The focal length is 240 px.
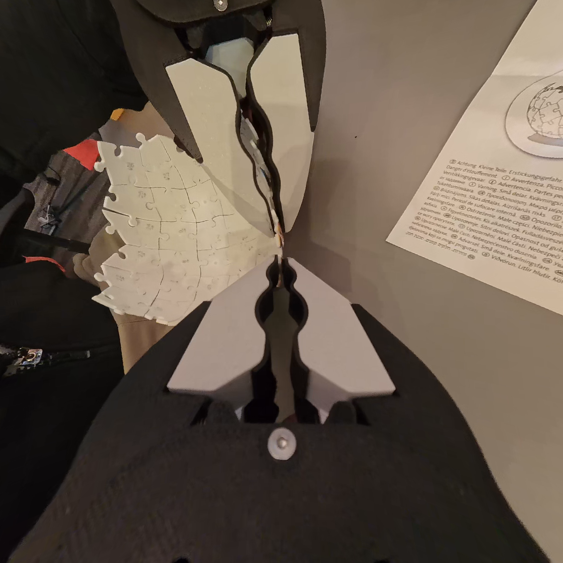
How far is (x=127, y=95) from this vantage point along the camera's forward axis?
0.213 metres

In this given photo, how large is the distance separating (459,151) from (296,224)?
4.14 inches

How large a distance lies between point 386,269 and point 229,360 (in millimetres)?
110

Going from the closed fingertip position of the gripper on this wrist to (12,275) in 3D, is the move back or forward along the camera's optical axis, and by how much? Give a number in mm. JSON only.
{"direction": "forward", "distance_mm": 99}

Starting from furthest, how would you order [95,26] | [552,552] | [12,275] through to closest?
[12,275], [95,26], [552,552]

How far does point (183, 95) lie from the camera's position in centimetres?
11.1

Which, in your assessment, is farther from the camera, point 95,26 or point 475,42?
point 95,26

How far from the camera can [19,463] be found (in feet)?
0.549

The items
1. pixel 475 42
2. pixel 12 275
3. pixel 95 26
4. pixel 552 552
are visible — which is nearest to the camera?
pixel 552 552

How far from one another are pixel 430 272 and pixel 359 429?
108 millimetres

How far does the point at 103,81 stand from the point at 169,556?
0.297 metres

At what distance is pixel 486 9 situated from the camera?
138mm

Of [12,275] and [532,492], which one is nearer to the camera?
[532,492]

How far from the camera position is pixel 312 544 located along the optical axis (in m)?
0.038

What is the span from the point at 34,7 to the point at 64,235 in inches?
123.51

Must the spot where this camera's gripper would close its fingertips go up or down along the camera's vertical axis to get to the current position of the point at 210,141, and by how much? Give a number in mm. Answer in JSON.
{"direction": "up", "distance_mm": 56}

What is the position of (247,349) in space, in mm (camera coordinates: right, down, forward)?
(-11, 22, 75)

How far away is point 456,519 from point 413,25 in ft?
0.823

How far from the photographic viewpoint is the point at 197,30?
0.344 feet

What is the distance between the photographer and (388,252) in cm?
14.3

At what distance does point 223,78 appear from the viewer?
11.1 centimetres

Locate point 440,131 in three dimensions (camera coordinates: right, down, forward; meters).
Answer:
(0.094, -0.089, 0.139)

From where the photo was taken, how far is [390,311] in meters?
0.136

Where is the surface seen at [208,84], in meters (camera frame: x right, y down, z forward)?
(-0.034, -0.093, 0.111)

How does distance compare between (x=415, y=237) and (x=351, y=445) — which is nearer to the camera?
(x=351, y=445)

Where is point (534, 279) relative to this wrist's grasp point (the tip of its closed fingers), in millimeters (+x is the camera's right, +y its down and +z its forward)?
(115, 13, -45)

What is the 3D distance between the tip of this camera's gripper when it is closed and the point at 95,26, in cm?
21.3
